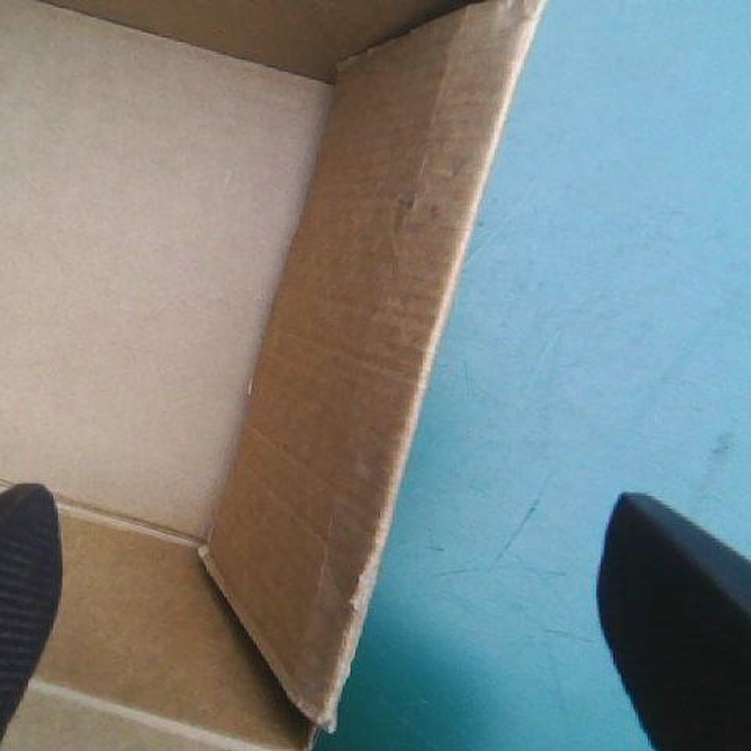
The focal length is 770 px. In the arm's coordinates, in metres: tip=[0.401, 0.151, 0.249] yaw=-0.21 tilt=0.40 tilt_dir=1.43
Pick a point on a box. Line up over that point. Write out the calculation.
Box: at (143, 269)
Spot straight below the gripper: (339, 441)
Error right in the picture: about -0.075 m
Error up in the picture: about 0.064 m
Picture right, in the arm's axes = (cos(yaw), sin(yaw)) = (cos(-0.21), sin(-0.21)) = (0.978, -0.208)
Picture up, in the arm's axes = (-sin(yaw), cos(yaw)) = (0.208, 0.978)
Move = error right * picture right + error up * picture up = -0.075 * (0.978, -0.208) + 0.064 * (0.208, 0.978) = (-0.060, 0.078) m
Target = tip + move = (0.401, 0.151) + (-0.060, 0.078) = (0.341, 0.229) m
Length of the move = sqrt((-0.060)^2 + 0.078^2) = 0.098 m
Already lined up (within 0.02 m)? 0.098 >= 0.02, so no
